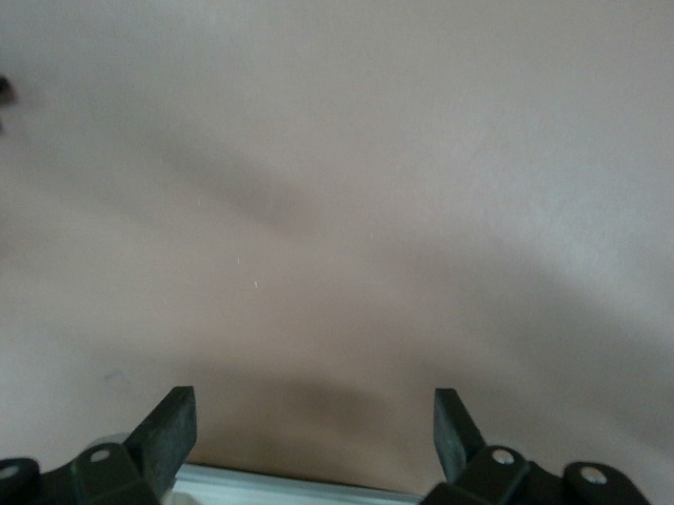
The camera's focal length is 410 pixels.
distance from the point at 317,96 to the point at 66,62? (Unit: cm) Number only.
19.0
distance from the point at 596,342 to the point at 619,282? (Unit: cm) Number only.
6.1
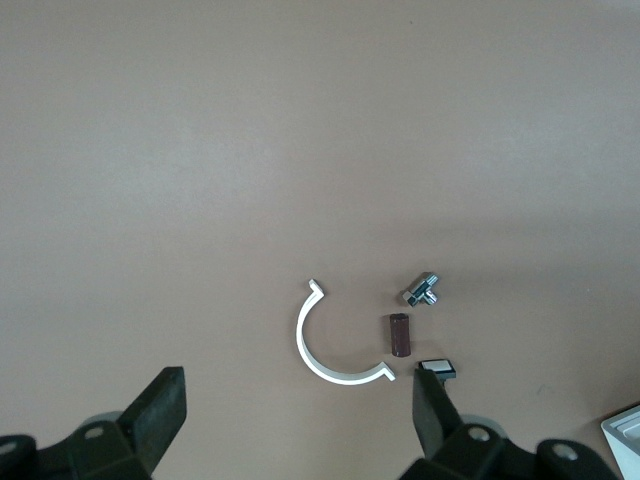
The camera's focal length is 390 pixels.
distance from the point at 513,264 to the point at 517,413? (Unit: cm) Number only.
24.9
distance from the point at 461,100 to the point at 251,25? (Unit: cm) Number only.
32.3
